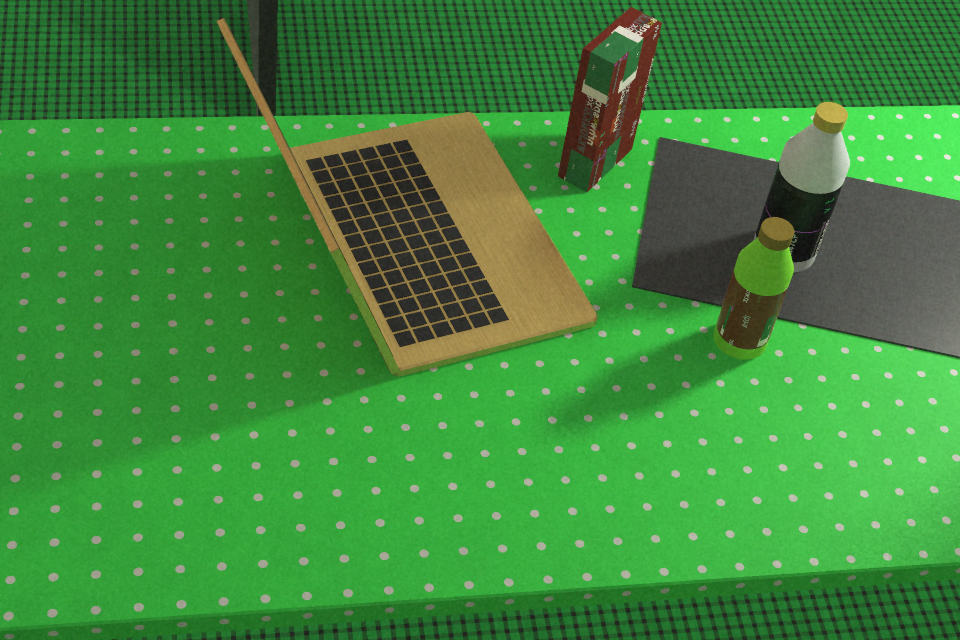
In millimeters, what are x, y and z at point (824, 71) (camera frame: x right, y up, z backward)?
(678, 489, -3219)

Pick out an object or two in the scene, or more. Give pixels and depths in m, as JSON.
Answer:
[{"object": "bottle", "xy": [756, 292], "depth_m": 1.495}]

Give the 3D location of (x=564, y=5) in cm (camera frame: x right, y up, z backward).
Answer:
(16.9, 62.9, -327.1)

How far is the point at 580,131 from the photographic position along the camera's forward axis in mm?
1648

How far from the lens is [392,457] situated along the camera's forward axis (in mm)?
1440

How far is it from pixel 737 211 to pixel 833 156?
17.2cm

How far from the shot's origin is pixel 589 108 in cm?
162.2

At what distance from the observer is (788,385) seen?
1547mm

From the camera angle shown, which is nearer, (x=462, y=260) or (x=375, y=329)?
(x=375, y=329)

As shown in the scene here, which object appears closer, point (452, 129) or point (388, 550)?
point (388, 550)

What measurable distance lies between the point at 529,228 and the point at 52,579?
1.925 ft

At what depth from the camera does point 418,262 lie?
1.586 m

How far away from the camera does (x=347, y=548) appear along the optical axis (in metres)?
1.372

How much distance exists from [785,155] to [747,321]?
0.170 metres

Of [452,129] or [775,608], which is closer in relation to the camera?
[452,129]

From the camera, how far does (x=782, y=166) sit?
61.92 inches

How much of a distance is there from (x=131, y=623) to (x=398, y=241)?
477mm

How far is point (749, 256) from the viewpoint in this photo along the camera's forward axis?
148.7cm
